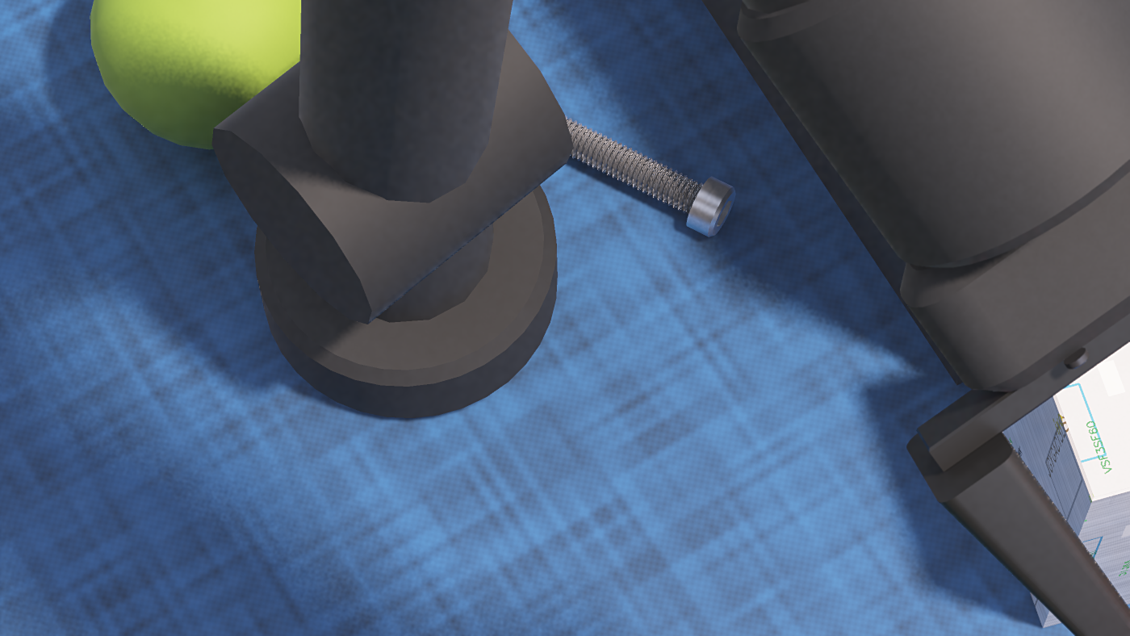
Question: Say the depth of the bolt located at [655, 179]. Measure in cm. Format: JSON
Answer: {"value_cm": 110.2}

Question: distance from camera to point [764, 263] in cm? Format: JSON
Answer: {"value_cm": 110.4}

Question: Work out how far point [1019, 110] is from the camera's viewpoint. Measure in cm. Format: JSON
Answer: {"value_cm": 59.3}

Question: Could you estimate how far point [487, 571] is from the camera in cm? Format: JSON
Answer: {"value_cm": 106.1}

Question: For this image, is point [1091, 227] less than 30 cm away from the camera? Format: JSON
Answer: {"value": false}

Question: What's the depth of point [546, 581] in this frame in cm? Format: JSON
Answer: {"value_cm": 106.0}

